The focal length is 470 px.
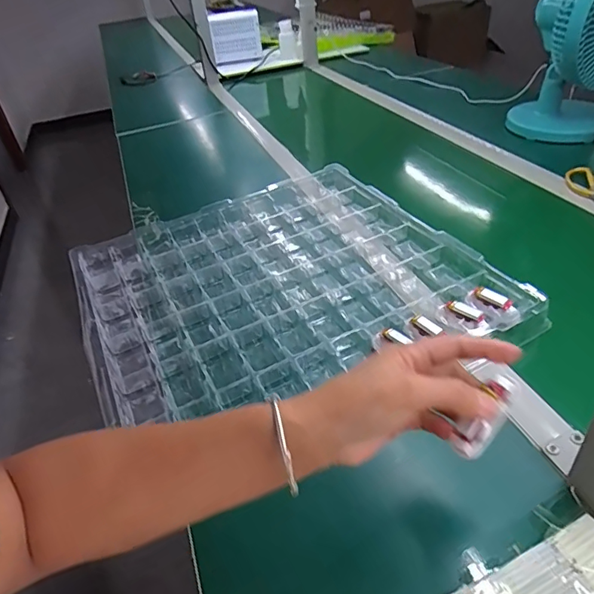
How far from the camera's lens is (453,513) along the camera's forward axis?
426mm

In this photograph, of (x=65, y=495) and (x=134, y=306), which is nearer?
(x=65, y=495)

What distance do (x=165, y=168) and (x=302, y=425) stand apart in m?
1.09

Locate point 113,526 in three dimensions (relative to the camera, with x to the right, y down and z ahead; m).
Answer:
(-0.114, 0.143, 0.292)

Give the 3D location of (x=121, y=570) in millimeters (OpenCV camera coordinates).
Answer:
(-350, 548, 933)

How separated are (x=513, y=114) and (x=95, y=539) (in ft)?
3.48

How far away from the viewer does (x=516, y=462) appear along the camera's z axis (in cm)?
41.8

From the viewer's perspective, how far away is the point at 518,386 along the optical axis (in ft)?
1.42

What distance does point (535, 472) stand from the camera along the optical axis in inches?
16.09

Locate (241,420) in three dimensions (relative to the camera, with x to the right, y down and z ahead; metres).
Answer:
(-0.036, 0.079, 0.298)

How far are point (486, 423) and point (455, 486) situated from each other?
15.7 cm

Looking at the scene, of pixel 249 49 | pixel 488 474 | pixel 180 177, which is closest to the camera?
pixel 488 474

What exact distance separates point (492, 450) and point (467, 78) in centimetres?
140.9

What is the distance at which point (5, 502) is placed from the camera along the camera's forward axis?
28.0 cm

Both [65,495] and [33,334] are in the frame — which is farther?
[33,334]

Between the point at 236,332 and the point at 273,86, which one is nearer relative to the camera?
the point at 236,332

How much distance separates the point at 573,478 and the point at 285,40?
1.63 m

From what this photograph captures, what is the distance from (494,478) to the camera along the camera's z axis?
1.380ft

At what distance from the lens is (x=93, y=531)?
0.29 meters

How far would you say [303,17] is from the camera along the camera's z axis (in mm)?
1485

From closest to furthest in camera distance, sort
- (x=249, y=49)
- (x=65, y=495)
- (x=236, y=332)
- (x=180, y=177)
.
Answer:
(x=65, y=495)
(x=236, y=332)
(x=180, y=177)
(x=249, y=49)

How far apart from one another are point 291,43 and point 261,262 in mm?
1244

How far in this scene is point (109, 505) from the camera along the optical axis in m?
0.29
